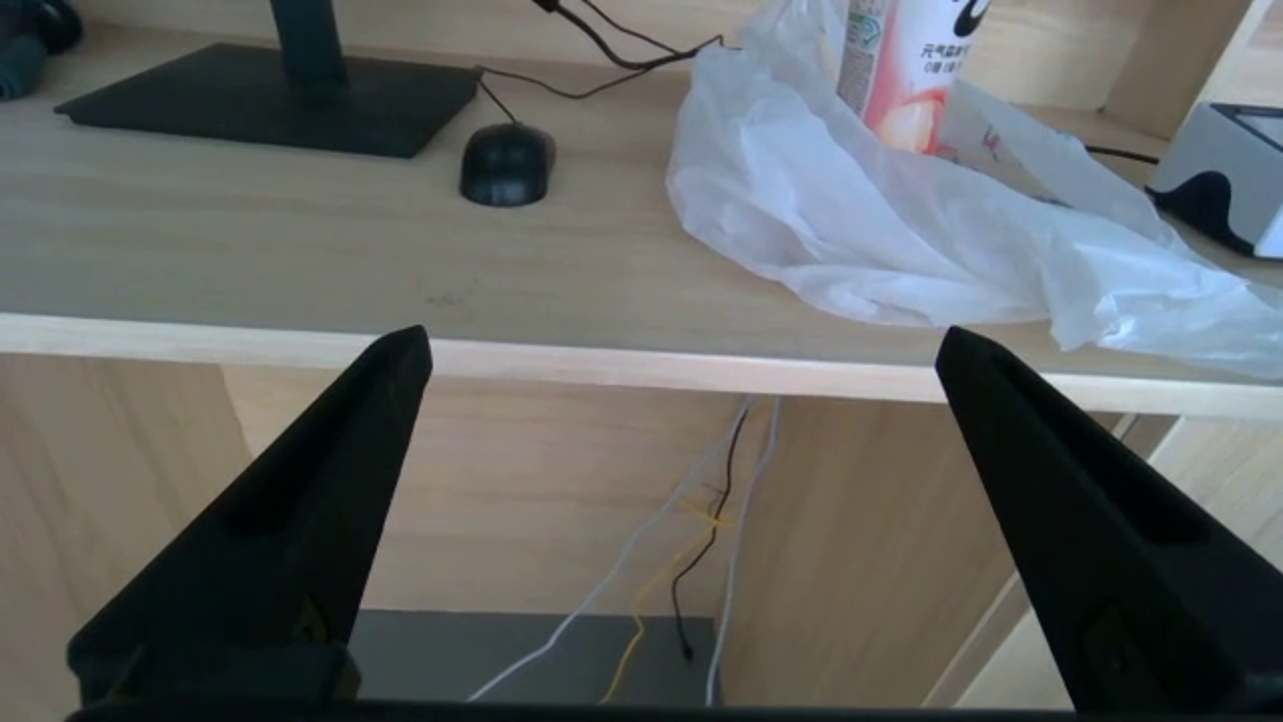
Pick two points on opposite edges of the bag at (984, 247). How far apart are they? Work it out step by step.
Physical size ≈ 26.7 cm
Edges: (694, 74), (1165, 356)
Size in pixels = sqrt((1165 - 694)^2 + (356 - 74)^2) = 549 px
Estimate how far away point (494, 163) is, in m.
0.365
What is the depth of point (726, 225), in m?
0.330
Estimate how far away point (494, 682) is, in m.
1.052
